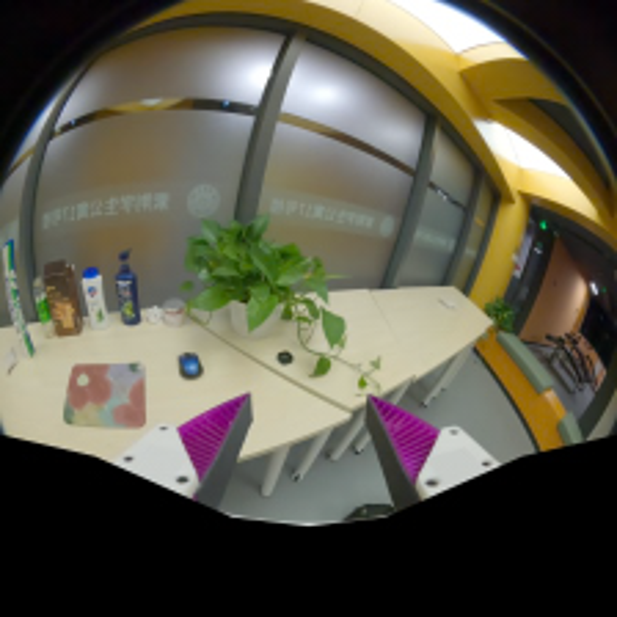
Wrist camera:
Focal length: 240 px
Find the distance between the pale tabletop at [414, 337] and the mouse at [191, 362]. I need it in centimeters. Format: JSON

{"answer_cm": 86.7}

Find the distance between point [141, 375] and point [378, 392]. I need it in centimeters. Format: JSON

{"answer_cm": 64.5}

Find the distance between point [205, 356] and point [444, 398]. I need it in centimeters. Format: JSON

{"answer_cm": 199.5}

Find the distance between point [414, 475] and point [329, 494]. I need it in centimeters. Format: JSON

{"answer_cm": 125.2}

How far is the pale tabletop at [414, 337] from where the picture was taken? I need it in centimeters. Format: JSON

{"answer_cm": 97.3}

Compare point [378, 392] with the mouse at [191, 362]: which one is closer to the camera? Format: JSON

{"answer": "mouse at [191, 362]"}

